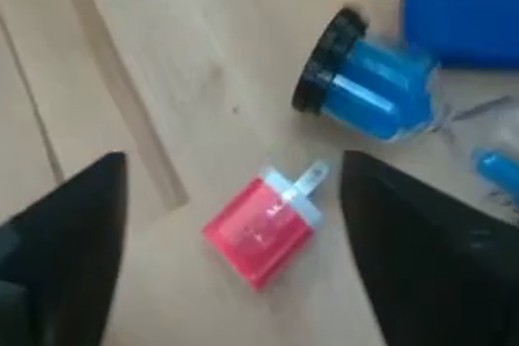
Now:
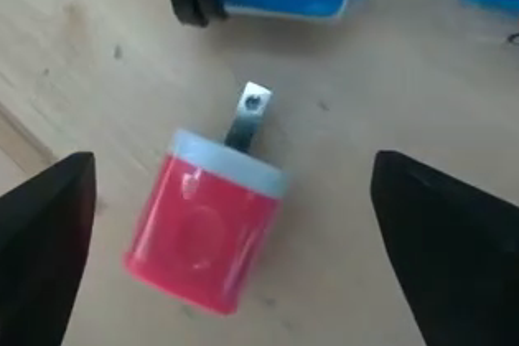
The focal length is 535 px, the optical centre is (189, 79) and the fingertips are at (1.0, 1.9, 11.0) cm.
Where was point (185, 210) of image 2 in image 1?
[257, 212]
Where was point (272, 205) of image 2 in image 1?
[310, 231]
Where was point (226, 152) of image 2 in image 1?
[295, 188]
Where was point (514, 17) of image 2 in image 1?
[497, 184]
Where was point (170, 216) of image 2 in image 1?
[246, 214]
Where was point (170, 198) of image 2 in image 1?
[250, 202]
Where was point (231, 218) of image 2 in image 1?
[283, 229]
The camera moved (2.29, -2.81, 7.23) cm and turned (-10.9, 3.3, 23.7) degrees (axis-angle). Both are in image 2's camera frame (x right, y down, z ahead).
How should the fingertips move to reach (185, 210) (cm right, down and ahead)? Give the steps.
In image 1: (257, 212)
Lens distortion: small
Without the rotation = (257, 212) rotated by (10.9, -3.3, -23.7) degrees = (251, 79)
Disparity in y = 79 - 210 = -131 px
Pixels from centre = 79 - 79 = 0 px
Depth = (focal length * move down - pixels from centre * move ahead) / disparity = (535 * (-2.81) - 0 * 7.23) / (-131) = (-1503.35 - 0) / (-131) = -1503.35 / (-131) = 11.5 cm
Right of the camera = (x - centre x) * depth / focal length = (185 - 189) * 11.5 / 535 = -0.1 cm
Down from the camera = (y - centre y) * depth / focal length = (210 - 79) * 11.5 / 535 = 2.8 cm
From the fingertips = (right, down, depth) - fingertips = (-0.1, 2.8, 11.5) - (1.0, 1.9, 11.0) = (-1.1, 0.9, 0.5) cm
Between the fingers? maybe
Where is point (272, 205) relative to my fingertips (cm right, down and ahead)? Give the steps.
In image 1: (310, 231)
Lens distortion: small
Without the rotation = (310, 231) rotated by (10.9, -3.3, -23.7) degrees = (304, 75)
Disparity in y = 75 - 205 = -130 px
Pixels from centre = 75 - 79 = -4 px
Depth = (focal length * move down - pixels from centre * move ahead) / disparity = (535 * (-2.81) - (-4) * 7.23) / (-130) = (-1503.35 - (-28.92)) / (-130) = -1474.43 / (-130) = 11.3 cm
Right of the camera = (x - centre x) * depth / focal length = (272 - 189) * 11.3 / 535 = 1.8 cm
Down from the camera = (y - centre y) * depth / focal length = (205 - 79) * 11.3 / 535 = 2.7 cm
From the fingertips = (right, down, depth) - fingertips = (1.8, 2.7, 11.3) - (1.0, 1.9, 11.0) = (0.8, 0.8, 0.3) cm
Between the fingers? yes
